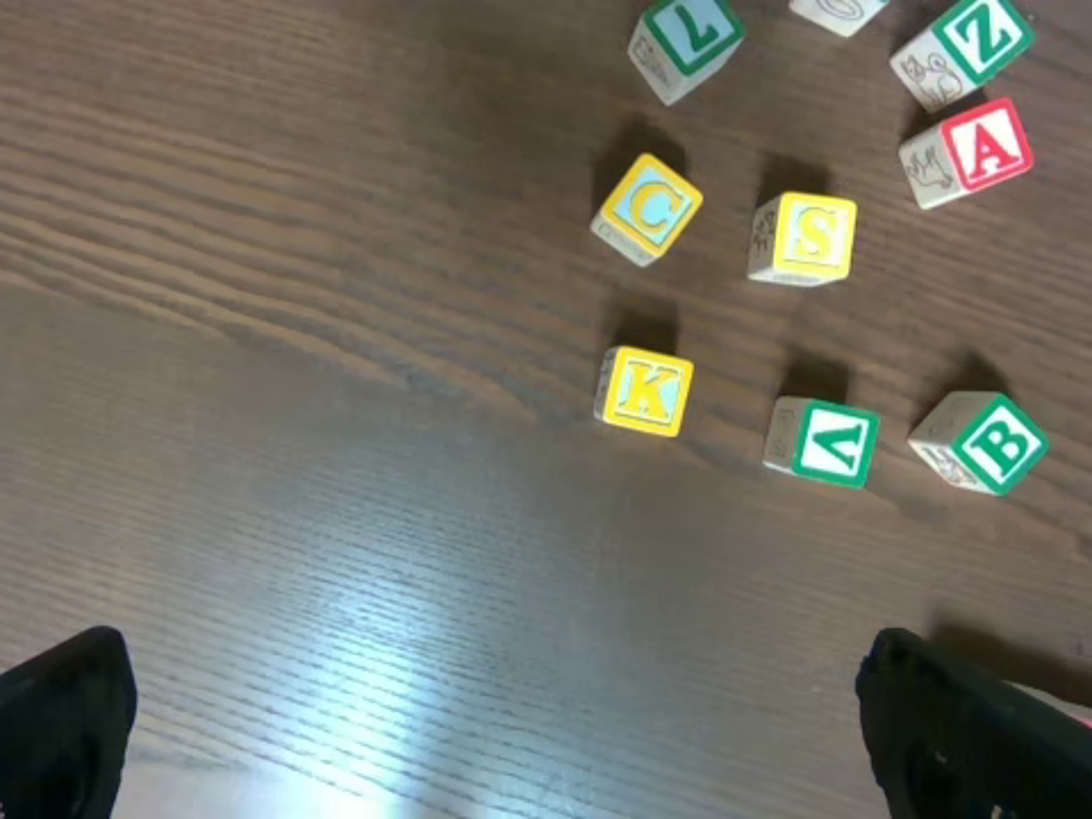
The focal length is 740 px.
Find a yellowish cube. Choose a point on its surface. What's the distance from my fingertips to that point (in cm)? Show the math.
Where the fingertips would meet: pixel (483, 672), depth ≈ 9.5 cm
Yellowish cube: pixel (644, 387), depth ≈ 28.6 cm
Ahead = object depth - fingertip depth = 28.6 - 9.5 = 19.1 cm
Right of the fingertips ≈ 6.0 cm
Down from the fingertips ≈ -4.3 cm
Total distance = √(ahead² + right² + down²) = √(19.1² + 6.0² + (-4.3)²) = 20.5 cm
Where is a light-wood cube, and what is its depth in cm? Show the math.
Position in the image: (981, 444)
Opposite edges: (945, 477), (1015, 407)
Span in the image = √((1015 - 945)² + (477 - 407)²) = 99 px
True span ≈ 3.8 cm
Distance from the camera = focal length · true span / span in the image = 740 · 3.8 / 99 = 28.4 cm
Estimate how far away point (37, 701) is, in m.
0.080
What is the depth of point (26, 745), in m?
0.079
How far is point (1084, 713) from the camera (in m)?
0.318
